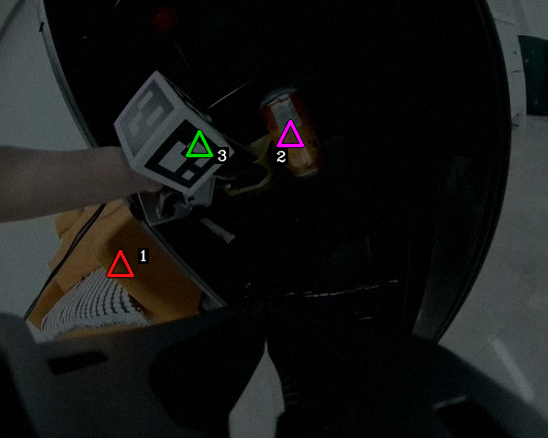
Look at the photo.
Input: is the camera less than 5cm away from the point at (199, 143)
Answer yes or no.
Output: no
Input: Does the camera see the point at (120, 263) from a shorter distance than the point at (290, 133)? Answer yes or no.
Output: no
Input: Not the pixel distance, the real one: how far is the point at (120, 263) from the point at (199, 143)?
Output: 45.6cm
